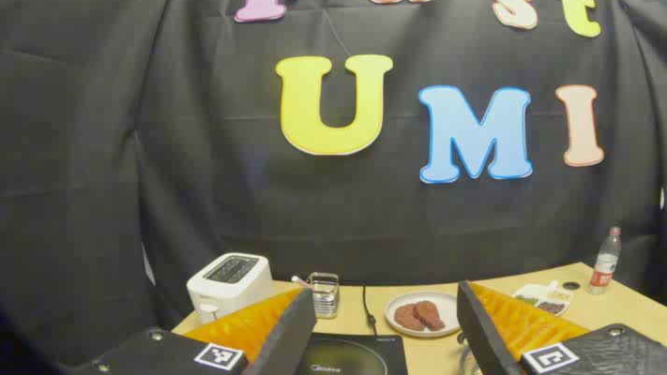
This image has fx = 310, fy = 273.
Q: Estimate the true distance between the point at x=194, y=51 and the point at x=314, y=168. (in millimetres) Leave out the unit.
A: 668
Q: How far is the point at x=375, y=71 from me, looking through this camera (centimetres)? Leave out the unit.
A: 85.4
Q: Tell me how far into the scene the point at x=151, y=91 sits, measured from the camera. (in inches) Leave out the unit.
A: 36.3
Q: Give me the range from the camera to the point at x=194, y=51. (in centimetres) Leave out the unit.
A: 91.2
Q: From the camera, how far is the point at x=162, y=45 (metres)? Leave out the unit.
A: 0.901
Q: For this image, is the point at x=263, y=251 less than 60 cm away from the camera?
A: no
